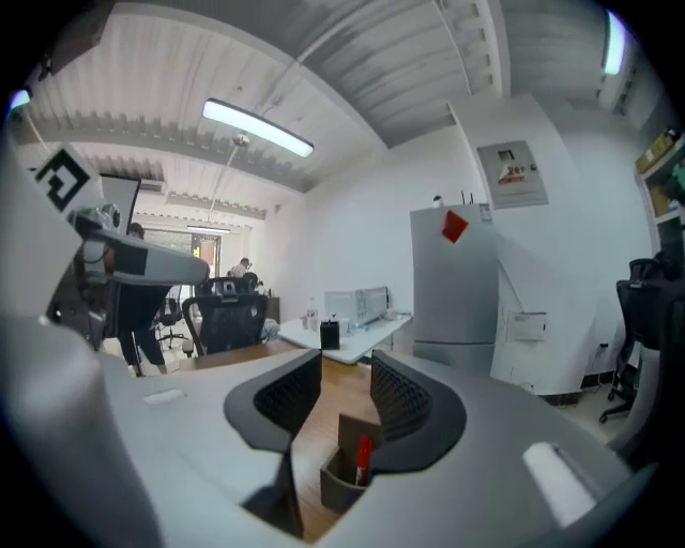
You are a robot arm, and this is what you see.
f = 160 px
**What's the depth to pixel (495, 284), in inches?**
28.2 in

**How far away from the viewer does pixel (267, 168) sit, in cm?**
220.6 cm

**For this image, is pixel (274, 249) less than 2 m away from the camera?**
no

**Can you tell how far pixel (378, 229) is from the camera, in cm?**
177.3 cm

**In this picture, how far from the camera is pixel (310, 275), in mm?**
2554 mm

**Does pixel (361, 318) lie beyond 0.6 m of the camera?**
yes

